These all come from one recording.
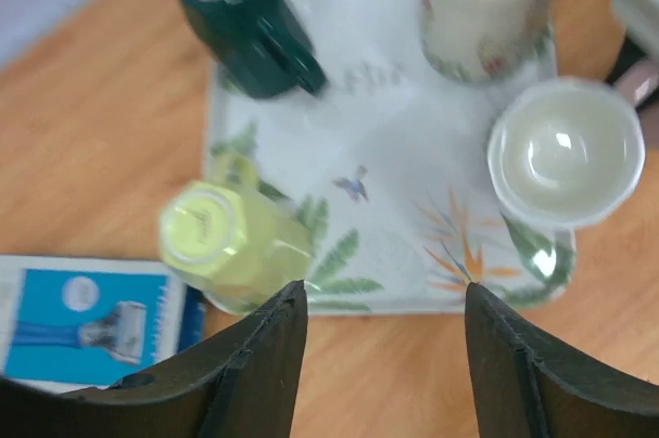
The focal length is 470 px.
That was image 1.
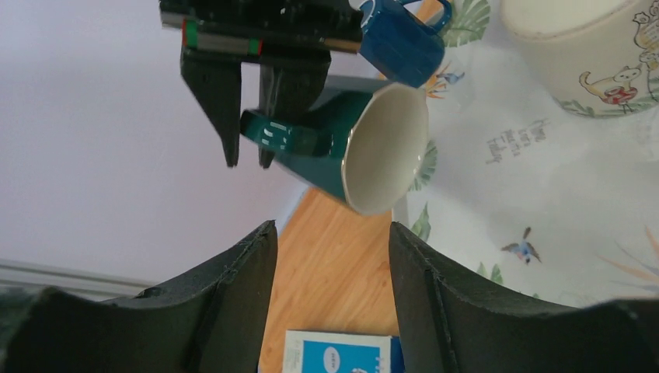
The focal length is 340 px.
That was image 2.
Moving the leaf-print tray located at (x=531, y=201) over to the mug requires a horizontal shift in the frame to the left.
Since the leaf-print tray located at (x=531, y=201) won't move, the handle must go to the right in the image to meet it.
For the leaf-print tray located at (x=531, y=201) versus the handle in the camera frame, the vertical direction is down.
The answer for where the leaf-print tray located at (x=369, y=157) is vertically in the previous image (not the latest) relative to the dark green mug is down.
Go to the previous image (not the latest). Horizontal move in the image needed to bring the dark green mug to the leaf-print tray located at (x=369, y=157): right.
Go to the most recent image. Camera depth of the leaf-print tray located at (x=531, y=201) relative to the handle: farther.
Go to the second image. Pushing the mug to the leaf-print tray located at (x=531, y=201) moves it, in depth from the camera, farther
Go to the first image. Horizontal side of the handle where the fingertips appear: right
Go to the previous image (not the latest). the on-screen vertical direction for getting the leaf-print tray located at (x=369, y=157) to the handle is up
